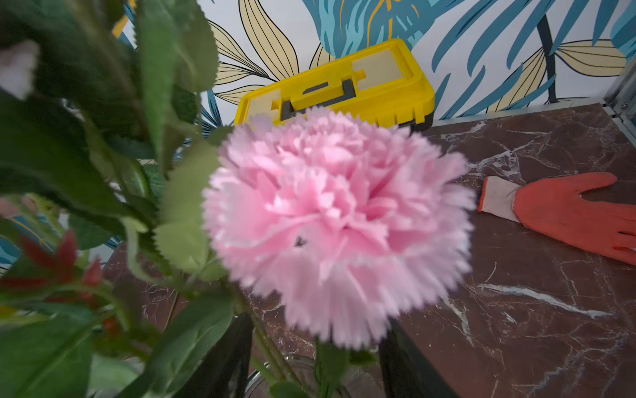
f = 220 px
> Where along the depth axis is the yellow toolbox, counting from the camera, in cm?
34.8 cm.
